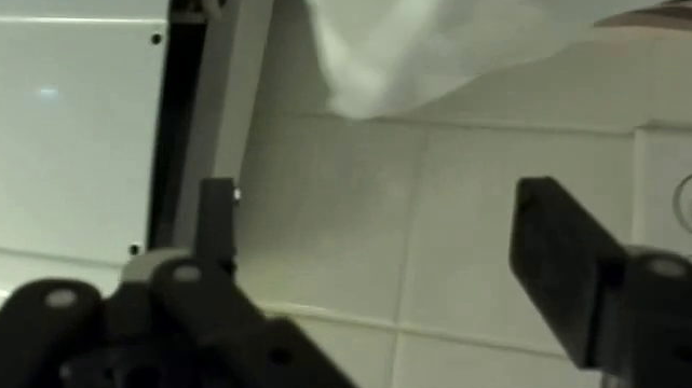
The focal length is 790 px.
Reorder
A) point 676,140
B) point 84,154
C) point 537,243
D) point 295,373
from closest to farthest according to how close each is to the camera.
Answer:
point 295,373 < point 537,243 < point 84,154 < point 676,140

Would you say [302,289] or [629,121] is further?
[302,289]

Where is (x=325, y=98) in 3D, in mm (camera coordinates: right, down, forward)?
(-12, -56, 461)

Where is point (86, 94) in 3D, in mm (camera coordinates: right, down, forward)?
(-112, -43, 329)

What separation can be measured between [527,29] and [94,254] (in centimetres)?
22.7

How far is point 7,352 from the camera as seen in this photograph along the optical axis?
0.325 ft

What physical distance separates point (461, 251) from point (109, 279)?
0.19 m

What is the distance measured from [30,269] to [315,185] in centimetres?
17.3

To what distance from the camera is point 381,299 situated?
1.420 feet

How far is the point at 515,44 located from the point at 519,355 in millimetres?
275

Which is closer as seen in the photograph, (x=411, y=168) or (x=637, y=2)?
(x=637, y=2)

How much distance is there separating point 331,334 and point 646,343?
1.114 feet

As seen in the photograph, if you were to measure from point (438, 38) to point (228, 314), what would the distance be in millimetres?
74

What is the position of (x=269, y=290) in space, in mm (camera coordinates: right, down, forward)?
(-44, 54, 449)

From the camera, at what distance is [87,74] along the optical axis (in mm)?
329

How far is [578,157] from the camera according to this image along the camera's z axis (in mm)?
416

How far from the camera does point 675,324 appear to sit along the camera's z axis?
10.9cm

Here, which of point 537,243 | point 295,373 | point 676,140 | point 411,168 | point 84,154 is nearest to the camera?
point 295,373

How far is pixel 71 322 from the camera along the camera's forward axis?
10.5 cm

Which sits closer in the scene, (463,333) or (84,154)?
(84,154)

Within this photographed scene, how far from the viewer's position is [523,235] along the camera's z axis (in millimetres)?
169

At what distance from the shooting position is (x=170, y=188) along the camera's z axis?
0.35 m

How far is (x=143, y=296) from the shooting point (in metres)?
0.12
